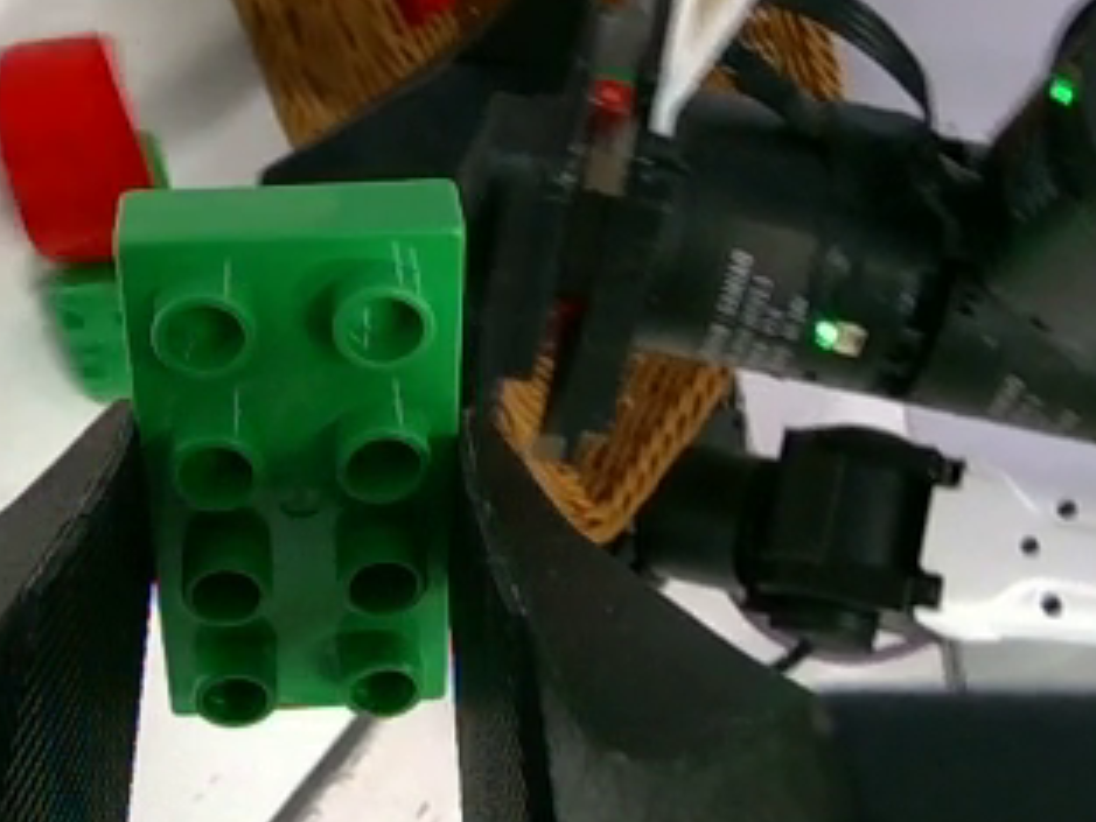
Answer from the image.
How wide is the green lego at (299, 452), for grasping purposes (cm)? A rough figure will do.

around 3 centimetres

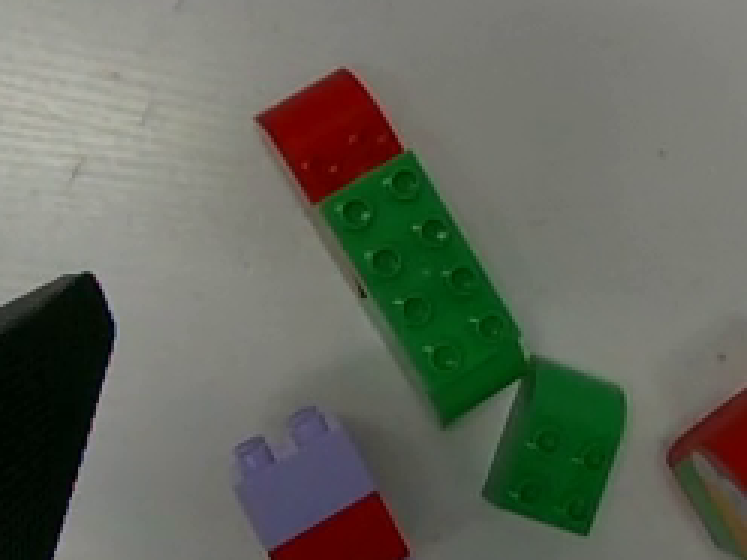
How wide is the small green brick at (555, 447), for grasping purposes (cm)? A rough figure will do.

around 3 centimetres

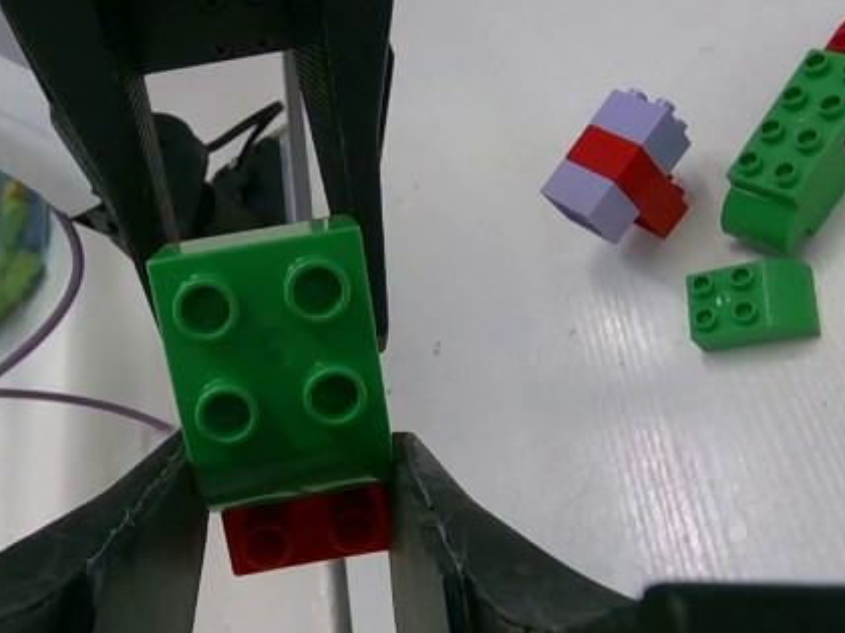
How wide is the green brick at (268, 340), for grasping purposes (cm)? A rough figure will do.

around 3 centimetres

